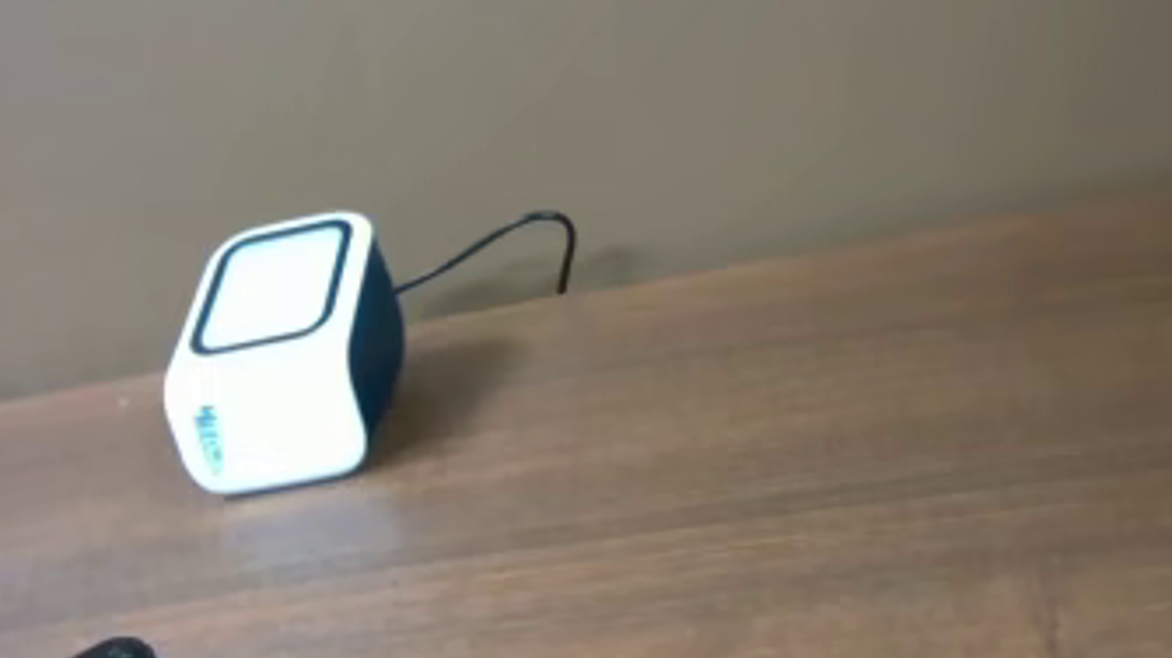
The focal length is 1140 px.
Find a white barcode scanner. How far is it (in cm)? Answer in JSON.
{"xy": [288, 351], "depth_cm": 50.6}
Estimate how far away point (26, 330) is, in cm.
69.9
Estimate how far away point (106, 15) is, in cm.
61.2
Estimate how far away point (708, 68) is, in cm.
61.2
